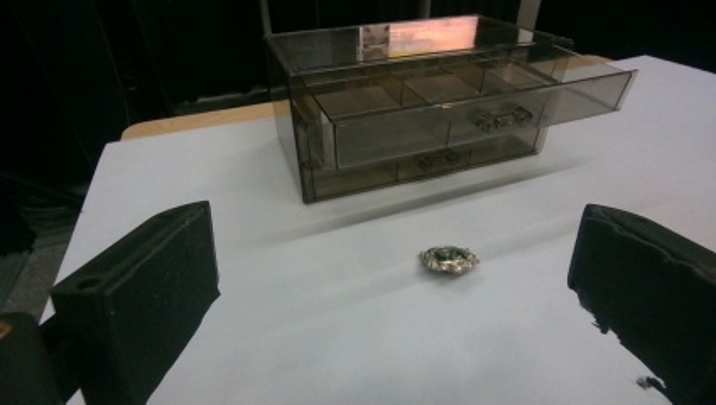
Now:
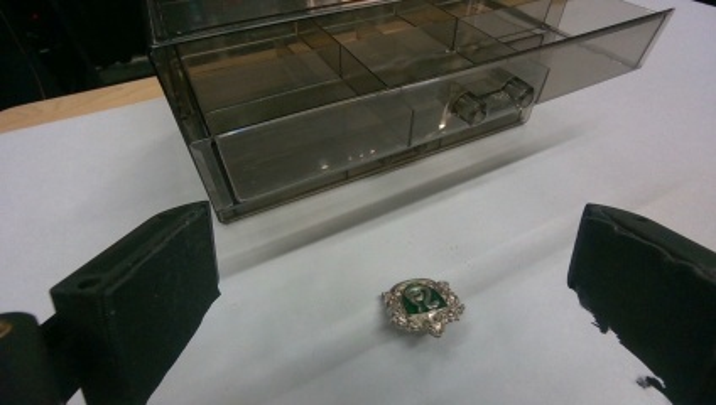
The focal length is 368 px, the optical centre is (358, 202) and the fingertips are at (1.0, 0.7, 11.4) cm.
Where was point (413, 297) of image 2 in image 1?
[443, 253]
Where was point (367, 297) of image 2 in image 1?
[409, 255]
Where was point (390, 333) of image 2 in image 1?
[425, 276]
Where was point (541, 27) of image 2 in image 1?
[549, 80]
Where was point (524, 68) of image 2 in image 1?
[526, 102]
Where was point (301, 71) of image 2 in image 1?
[372, 101]
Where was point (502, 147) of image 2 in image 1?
[518, 169]
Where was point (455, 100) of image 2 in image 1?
[478, 119]
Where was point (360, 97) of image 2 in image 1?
[412, 109]
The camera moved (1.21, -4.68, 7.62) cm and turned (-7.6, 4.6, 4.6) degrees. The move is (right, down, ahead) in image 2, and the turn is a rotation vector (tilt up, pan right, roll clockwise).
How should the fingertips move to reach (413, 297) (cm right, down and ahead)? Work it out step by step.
Match in image 1: (443, 253)
Lens distortion: small
Corrected for the turn = (443, 253) rotated by (7.6, -4.6, -4.6) degrees = (414, 198)
Shift in y = 198 - 297 = -99 px
Pixels from centre = 198 - 202 = -4 px
Depth = (focal length * move down - pixels from centre * move ahead) / shift = (368 * (-4.68) - (-4) * 7.62) / (-99) = (-1722.24 - (-30.48)) / (-99) = -1691.76 / (-99) = 17.1 cm
Right of the camera = (x - centre x) * depth / focal length = (413 - 358) * 17.1 / 368 = 2.6 cm
Down from the camera = (y - centre y) * depth / focal length = (297 - 202) * 17.1 / 368 = 4.4 cm
Offset = (right, down, depth) - fingertips = (2.6, 4.4, 17.1) - (1.0, 0.7, 11.4) = (1.6, 3.7, 5.7) cm
Would the fingertips close on that exact spot? no
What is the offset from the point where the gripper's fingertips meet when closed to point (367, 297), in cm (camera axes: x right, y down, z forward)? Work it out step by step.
Match in image 1: (409, 255)
Lens distortion: small
Corrected for the turn = (409, 255) rotated by (7.6, -4.6, -4.6) degrees = (381, 203)
Shift in y = 203 - 297 = -94 px
Pixels from centre = 203 - 202 = 1 px
Depth = (focal length * move down - pixels from centre * move ahead) / shift = (368 * (-4.68) - 1 * 7.62) / (-94) = (-1722.24 - 7.62) / (-94) = -1729.86 / (-94) = 18.4 cm
Right of the camera = (x - centre x) * depth / focal length = (367 - 358) * 18.4 / 368 = 0.5 cm
Down from the camera = (y - centre y) * depth / focal length = (297 - 202) * 18.4 / 368 = 4.7 cm
Offset = (right, down, depth) - fingertips = (0.5, 4.7, 18.4) - (1.0, 0.7, 11.4) = (-0.5, 4.0, 7.0) cm
Would the fingertips close on that exact spot? no
